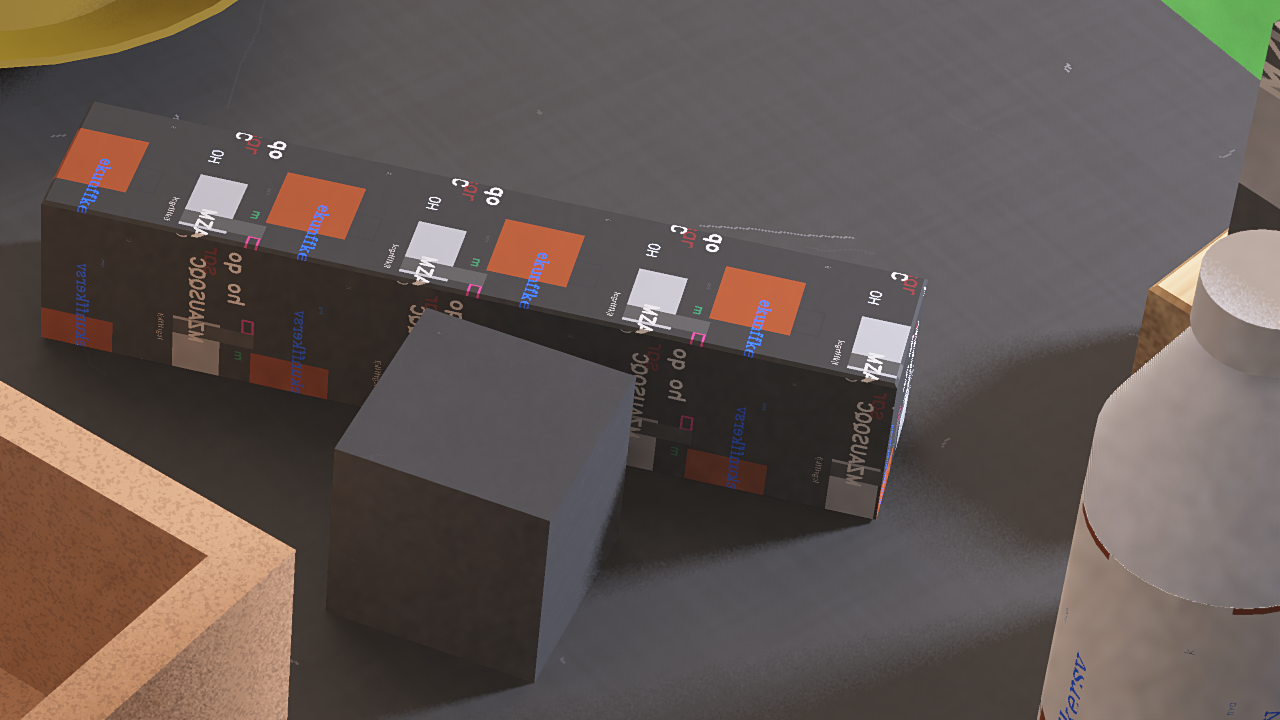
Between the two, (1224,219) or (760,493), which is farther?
(1224,219)

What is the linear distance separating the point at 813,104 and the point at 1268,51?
260mm

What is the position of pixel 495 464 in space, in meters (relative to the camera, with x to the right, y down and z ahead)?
(-0.032, 0.023, 1.088)

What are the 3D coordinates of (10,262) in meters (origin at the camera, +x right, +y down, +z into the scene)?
(-0.153, -0.024, 1.200)

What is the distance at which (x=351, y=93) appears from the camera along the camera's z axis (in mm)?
1257

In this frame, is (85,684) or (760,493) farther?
(760,493)

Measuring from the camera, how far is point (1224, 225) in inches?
49.11

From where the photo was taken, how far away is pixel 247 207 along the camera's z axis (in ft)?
3.79

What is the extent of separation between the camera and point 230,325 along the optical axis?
3.818 feet

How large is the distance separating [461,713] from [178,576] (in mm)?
93

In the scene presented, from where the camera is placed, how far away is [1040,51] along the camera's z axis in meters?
1.29

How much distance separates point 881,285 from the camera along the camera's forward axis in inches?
45.42

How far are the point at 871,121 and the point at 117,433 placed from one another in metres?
0.23

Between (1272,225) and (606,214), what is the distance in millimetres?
184

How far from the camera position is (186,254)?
1.15 meters

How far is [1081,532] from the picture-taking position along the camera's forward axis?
3.392 ft

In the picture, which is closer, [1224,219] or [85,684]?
[85,684]
